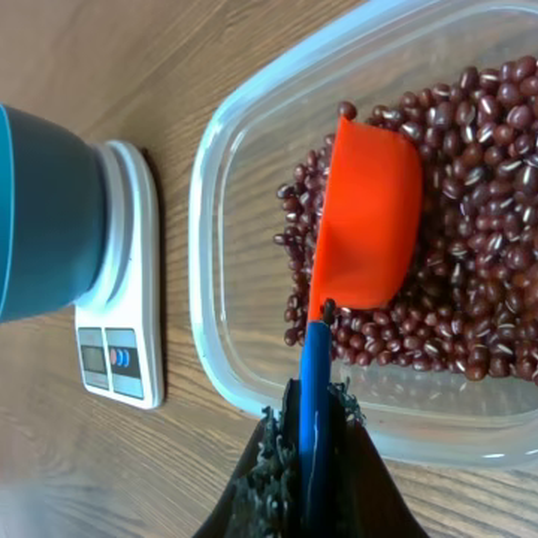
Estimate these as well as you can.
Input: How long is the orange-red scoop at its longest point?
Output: Roughly 0.057m.
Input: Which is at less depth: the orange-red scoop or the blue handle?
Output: The blue handle is closer.
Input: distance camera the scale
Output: Close to 0.389m.
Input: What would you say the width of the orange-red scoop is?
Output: 0.031m or so.
